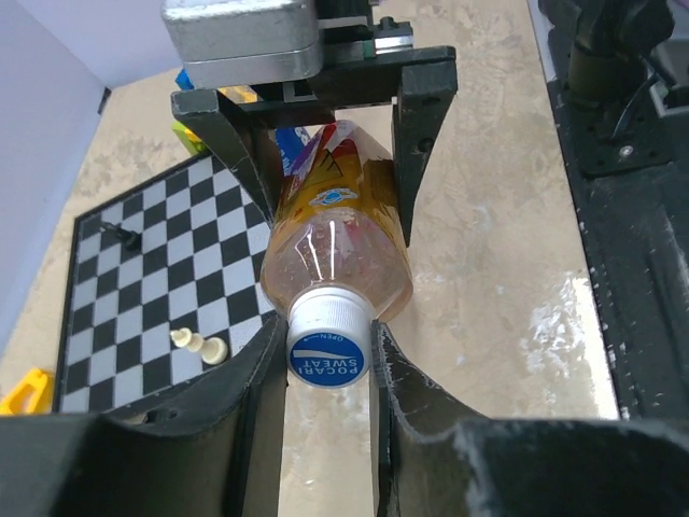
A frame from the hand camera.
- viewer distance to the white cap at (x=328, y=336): 14cm
